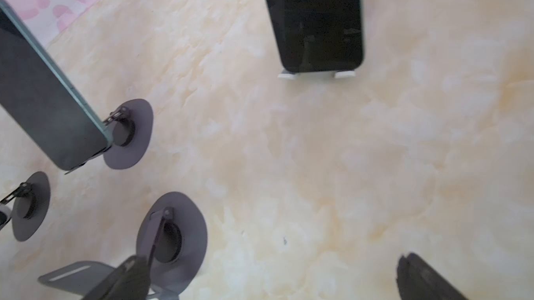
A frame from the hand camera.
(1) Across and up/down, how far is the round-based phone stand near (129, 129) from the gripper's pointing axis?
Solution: Left by 16.5cm and down by 6.5cm.
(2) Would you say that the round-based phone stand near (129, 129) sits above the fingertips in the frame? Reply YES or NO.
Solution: YES.
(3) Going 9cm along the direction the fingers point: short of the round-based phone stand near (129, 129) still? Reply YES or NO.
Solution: YES.
